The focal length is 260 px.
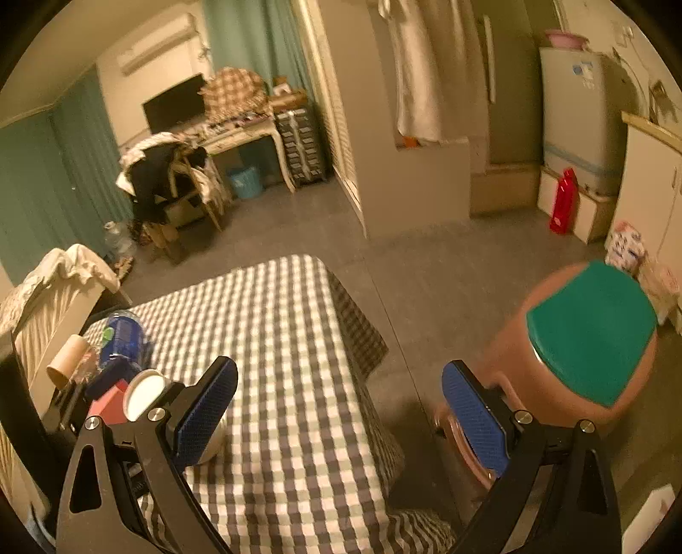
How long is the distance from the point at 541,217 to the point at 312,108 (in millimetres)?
2059

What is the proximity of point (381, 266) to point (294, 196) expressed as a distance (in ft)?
4.293

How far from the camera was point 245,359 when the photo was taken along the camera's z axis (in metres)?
0.278

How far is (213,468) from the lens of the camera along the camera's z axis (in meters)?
0.179

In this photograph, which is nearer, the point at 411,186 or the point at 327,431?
the point at 327,431

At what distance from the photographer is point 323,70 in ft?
4.299

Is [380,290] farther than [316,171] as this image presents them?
No

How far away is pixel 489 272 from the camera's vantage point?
103.5 cm

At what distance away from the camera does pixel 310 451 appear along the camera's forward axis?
18.8 centimetres

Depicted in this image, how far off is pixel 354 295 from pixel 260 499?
3.149ft

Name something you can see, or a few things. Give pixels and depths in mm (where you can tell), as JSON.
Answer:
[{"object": "cup", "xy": [145, 394], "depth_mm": 163}, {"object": "green seat", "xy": [593, 337]}]

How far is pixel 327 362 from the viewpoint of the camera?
0.257 m

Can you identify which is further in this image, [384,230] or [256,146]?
[256,146]

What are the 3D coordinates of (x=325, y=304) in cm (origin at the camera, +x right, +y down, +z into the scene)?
(-2.0, 2.2, 32.1)

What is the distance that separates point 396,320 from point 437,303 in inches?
7.10

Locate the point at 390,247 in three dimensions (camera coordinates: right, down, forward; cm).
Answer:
(24.9, -19.3, 130.4)

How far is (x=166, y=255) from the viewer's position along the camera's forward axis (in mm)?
1891

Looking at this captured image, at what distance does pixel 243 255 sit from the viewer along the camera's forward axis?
1553 millimetres
